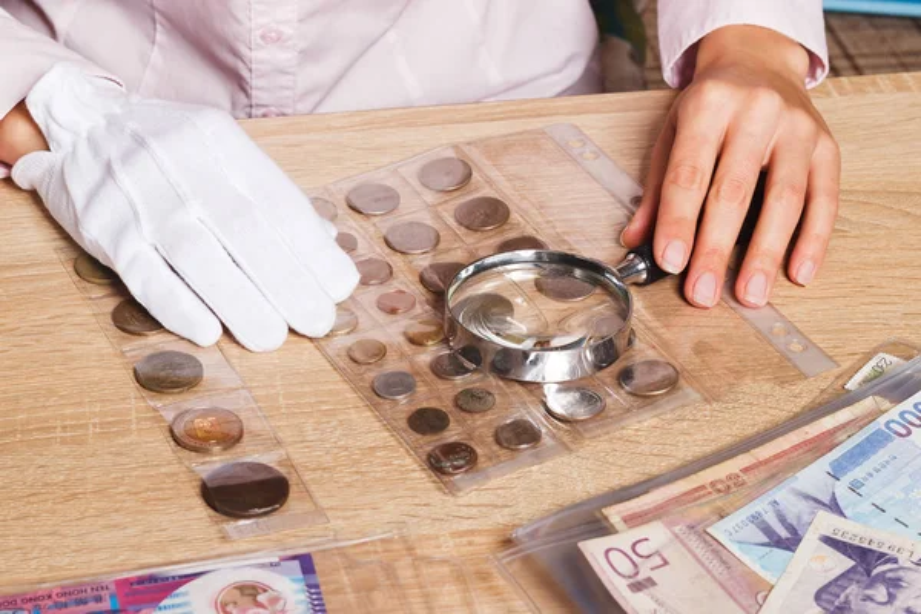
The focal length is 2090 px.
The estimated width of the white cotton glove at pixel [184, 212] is 82mm.
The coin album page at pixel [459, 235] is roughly 217mm across.
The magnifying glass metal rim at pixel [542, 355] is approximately 74mm in width.
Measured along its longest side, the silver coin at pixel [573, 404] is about 24mm.
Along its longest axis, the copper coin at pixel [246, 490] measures 34mm.
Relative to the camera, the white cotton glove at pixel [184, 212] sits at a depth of 881mm.
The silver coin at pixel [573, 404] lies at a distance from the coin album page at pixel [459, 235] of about 123mm.
